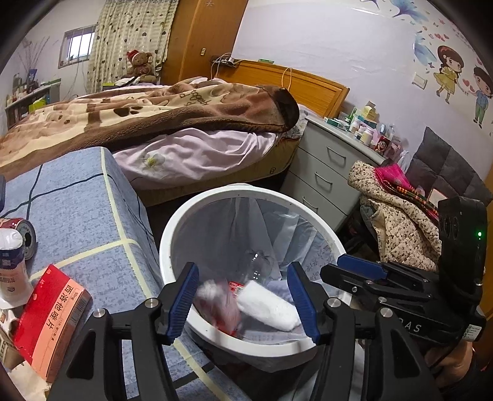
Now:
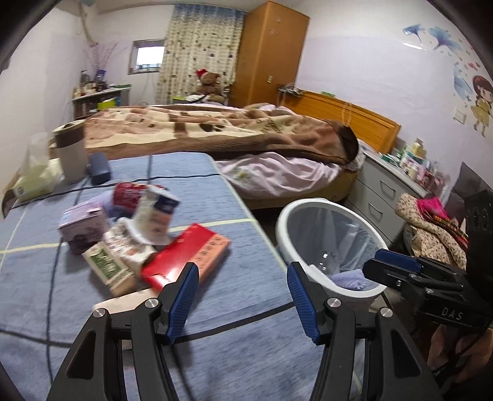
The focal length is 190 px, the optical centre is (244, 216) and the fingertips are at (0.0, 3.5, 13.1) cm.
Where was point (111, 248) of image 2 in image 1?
out of view
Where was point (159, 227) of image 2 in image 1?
[11, 285]
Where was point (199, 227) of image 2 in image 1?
[54, 270]
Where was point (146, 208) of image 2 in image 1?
out of view
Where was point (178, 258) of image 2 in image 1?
[33, 325]
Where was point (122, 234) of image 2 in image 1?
out of view
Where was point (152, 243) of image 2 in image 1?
[11, 307]
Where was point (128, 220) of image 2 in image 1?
out of view
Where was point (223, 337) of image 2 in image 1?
out of view
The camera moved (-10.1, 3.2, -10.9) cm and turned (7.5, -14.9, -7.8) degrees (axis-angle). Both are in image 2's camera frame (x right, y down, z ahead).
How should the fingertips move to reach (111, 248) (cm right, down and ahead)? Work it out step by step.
In image 1: out of view, so can't triangulate
Depth ≈ 18.5 cm
Right of the camera ≈ -15.9 cm
Down from the camera ≈ 3.8 cm
From the fingertips = (right, down, depth) − fingertips = (-15.9, 3.8, 18.5) − (0.0, 3.5, 13.1) = (-15.9, 0.3, 5.4) cm
Is that point where the fingertips would close? no
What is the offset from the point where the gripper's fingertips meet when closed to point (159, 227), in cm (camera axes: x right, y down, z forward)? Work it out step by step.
In image 1: (11, 285)
Lens distortion: too large to triangulate
Depth ≈ 21.1 cm
Right of the camera ≈ -10.1 cm
Down from the camera ≈ 1.3 cm
From the fingertips = (right, down, depth) − fingertips = (-10.1, 1.3, 21.1) − (0.0, 3.5, 13.1) = (-10.1, -2.2, 8.0) cm
Is that point where the fingertips would close? no
